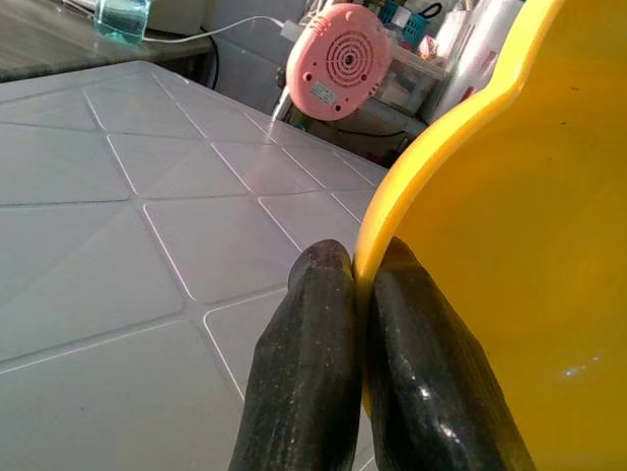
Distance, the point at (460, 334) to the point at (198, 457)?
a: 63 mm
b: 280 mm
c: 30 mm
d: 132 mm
d
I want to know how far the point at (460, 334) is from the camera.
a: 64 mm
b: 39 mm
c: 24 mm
a
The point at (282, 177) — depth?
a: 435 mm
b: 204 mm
a
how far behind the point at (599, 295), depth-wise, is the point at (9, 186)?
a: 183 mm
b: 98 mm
b
